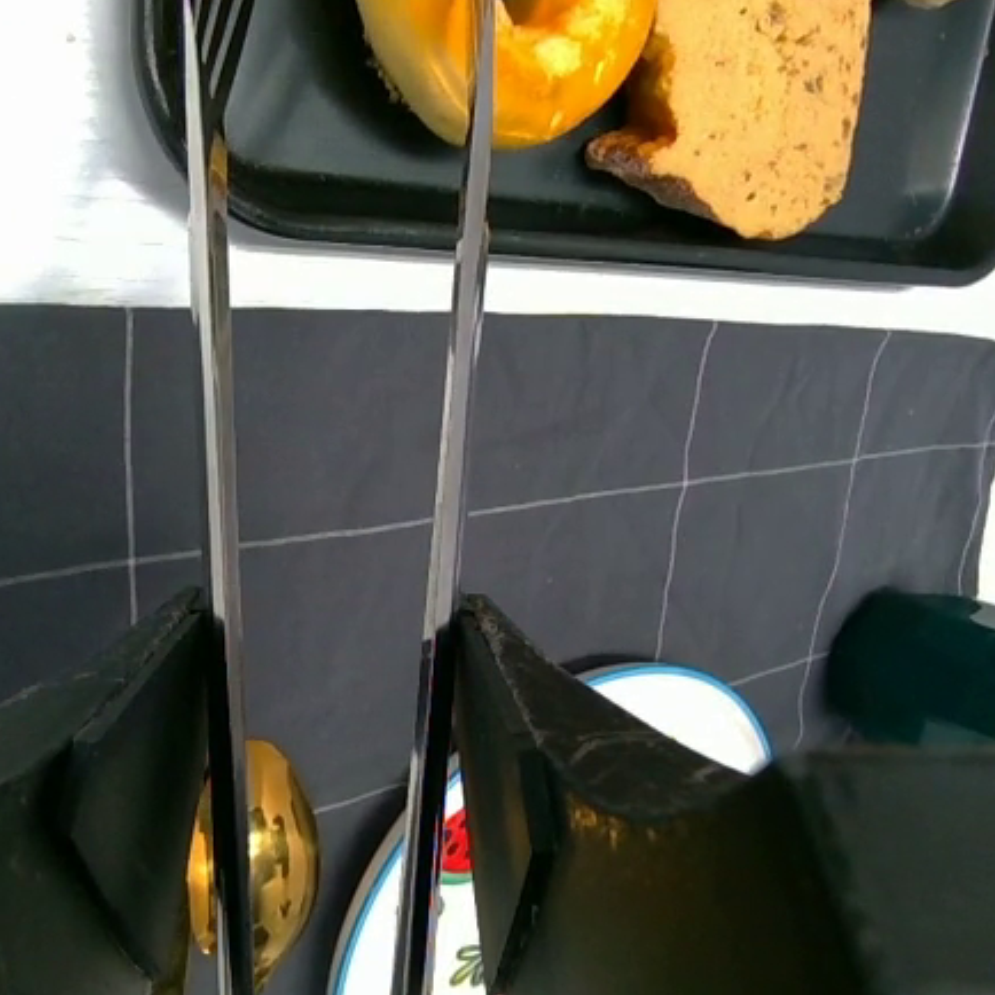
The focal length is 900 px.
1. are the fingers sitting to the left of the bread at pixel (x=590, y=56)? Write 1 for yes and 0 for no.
1
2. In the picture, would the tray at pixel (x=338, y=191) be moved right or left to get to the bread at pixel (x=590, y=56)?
Right
